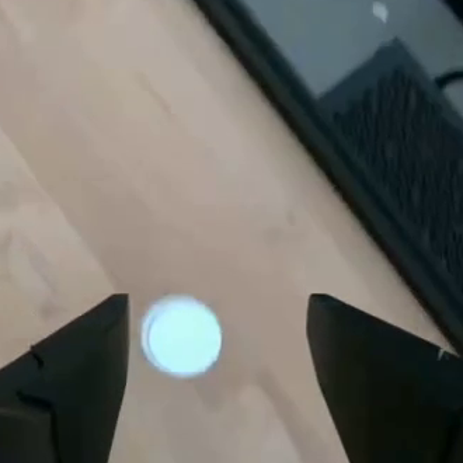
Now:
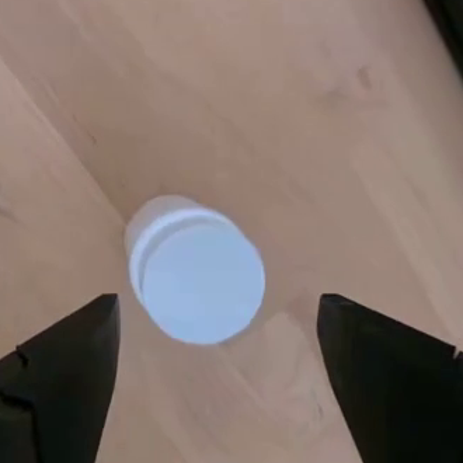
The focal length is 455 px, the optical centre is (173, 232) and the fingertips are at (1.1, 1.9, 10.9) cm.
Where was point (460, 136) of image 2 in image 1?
[363, 258]
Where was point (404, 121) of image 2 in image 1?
[321, 247]
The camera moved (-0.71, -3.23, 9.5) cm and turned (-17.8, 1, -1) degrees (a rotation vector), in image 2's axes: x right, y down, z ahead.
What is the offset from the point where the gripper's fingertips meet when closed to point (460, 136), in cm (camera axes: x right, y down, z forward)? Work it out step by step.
Same point in image 1: (363, 258)
Lens distortion: small
With the camera's turn undone = (363, 258) rotated by (17.8, -1, 1) degrees = (360, 118)
Disparity in x = 360 - 460 = -100 px
Pixels from centre = 360 - 173 = 187 px
Depth = (focal length * move right - pixels from centre * move ahead) / disparity = (455 * (-0.71) - 187 * 9.5) / (-100) = (-323.05 - 1776.5) / (-100) = -2099.55 / (-100) = 21.0 cm
Right of the camera ~ 13.4 cm
Down from the camera ~ -4.5 cm
Offset = (right, down, depth) - fingertips = (13.4, -4.5, 21.0) - (1.1, 1.9, 10.9) = (12.3, -6.4, 10.1) cm
If I closed now, would that point be between the fingertips? no
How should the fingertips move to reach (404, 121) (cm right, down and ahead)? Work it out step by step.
Same point in image 1: (321, 247)
Lens distortion: small
With the camera's turn undone = (321, 247) rotated by (17.8, -1, 1) degrees = (319, 105)
Disparity in x = 319 - 404 = -85 px
Pixels from centre = 319 - 173 = 146 px
Depth = (focal length * move right - pixels from centre * move ahead) / disparity = (455 * (-0.71) - 146 * 9.5) / (-85) = (-323.05 - 1387) / (-85) = -1710.05 / (-85) = 20.1 cm
Right of the camera = (x - centre x) * depth / focal length = (404 - 173) * 20.1 / 455 = 10.2 cm
Down from the camera = (y - centre y) * depth / focal length = (121 - 232) * 20.1 / 455 = -4.9 cm
Offset = (right, down, depth) - fingertips = (10.2, -4.9, 20.1) - (1.1, 1.9, 10.9) = (9.1, -6.8, 9.2) cm
If I closed now, would that point be between the fingertips? no
